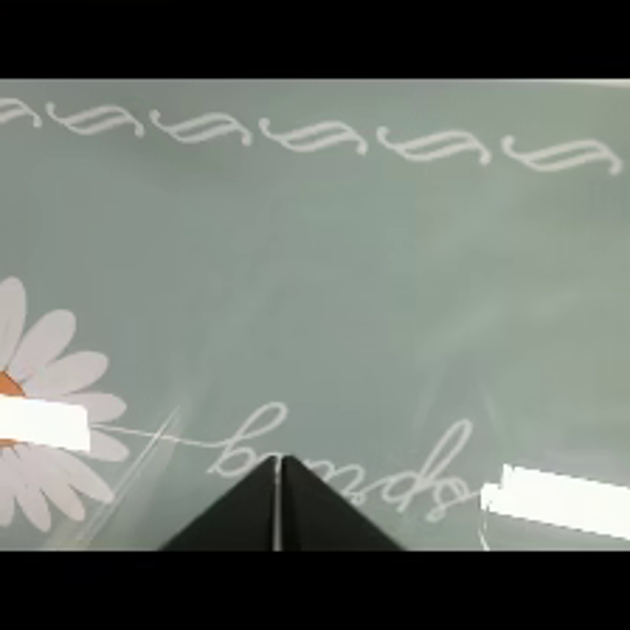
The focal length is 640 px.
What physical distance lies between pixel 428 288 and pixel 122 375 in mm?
127

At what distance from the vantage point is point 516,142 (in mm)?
199

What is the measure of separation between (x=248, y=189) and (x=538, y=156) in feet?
0.30

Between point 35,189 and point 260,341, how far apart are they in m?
0.10

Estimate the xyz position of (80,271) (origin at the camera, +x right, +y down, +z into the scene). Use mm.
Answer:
(-75, -30, 249)

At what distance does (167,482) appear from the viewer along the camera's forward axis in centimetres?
28.3

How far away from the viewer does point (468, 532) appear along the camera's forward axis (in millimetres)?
261

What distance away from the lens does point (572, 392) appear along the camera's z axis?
0.745ft

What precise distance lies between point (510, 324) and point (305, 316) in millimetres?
72

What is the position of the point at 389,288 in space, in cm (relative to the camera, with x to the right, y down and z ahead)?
(4.1, -2.2, 22.6)

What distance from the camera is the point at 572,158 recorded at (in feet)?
0.65

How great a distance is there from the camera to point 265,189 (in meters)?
0.22

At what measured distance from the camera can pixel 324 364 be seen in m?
0.24

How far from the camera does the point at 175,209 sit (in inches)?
9.07

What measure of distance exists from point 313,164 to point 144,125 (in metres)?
0.06

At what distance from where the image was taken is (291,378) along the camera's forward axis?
0.816ft

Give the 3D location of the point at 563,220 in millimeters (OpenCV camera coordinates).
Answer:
(92, -41, 205)

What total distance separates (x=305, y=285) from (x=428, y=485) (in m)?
0.10
